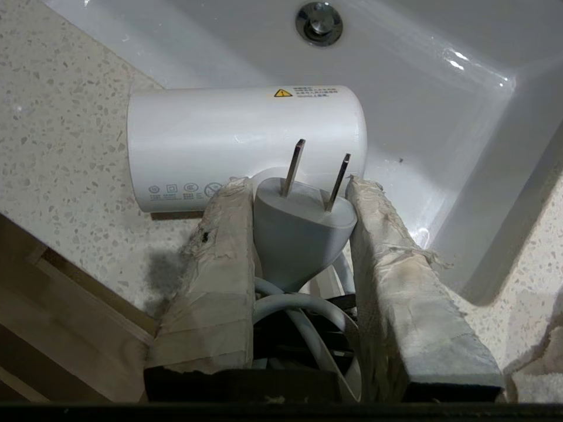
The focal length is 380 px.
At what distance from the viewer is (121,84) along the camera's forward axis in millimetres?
264

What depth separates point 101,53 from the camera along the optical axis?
26.6 cm

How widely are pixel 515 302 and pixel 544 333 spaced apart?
3.1 cm

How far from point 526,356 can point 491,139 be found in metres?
0.264

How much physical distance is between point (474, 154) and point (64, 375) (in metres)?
0.820

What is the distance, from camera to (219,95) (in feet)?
0.567

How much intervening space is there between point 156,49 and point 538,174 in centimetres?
42.3

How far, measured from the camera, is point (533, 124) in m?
0.397

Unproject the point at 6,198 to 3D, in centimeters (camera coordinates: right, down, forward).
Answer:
(-18.1, -0.8, 23.8)

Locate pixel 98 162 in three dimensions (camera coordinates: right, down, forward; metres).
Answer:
(-0.126, -0.034, 0.253)

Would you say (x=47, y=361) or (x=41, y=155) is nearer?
(x=41, y=155)

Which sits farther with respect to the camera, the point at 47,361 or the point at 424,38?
the point at 47,361

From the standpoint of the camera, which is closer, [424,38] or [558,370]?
[558,370]

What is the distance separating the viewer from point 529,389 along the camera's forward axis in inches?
9.72

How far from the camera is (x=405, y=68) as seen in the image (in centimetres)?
46.7

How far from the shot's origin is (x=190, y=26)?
1.460 ft

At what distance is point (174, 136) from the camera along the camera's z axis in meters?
0.167

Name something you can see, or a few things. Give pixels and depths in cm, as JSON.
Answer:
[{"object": "hair dryer", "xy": [243, 146], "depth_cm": 16.9}]
